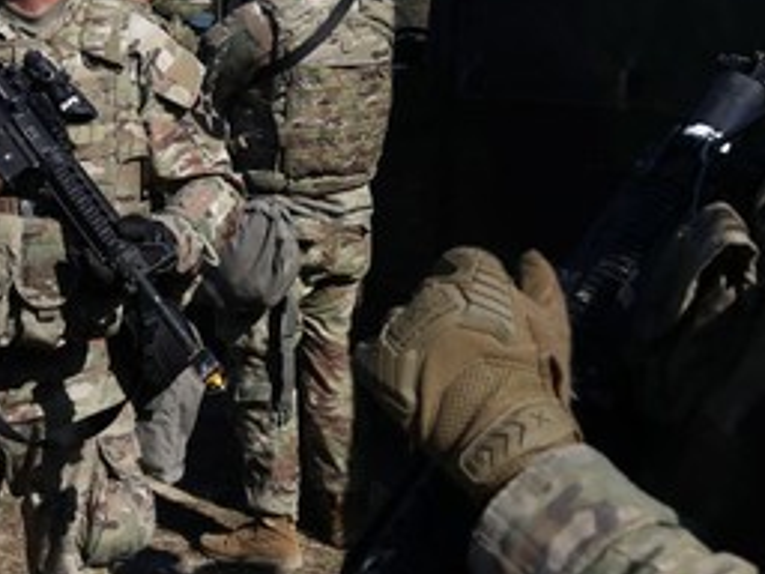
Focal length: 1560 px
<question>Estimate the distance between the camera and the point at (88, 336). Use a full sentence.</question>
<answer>The camera sees the point at (88, 336) at a depth of 2.33 m.</answer>
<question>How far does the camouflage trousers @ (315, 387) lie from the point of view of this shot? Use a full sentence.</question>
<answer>The camouflage trousers @ (315, 387) sit 3.44 m from the camera.</answer>
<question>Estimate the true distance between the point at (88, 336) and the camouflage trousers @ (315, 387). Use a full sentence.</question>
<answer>The distance separating the point at (88, 336) and the camouflage trousers @ (315, 387) is roughly 1.22 m.</answer>
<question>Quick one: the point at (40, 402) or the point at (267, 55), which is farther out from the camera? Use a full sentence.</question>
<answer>Of the point at (267, 55) and the point at (40, 402), the one with the larger depth is the point at (267, 55).</answer>
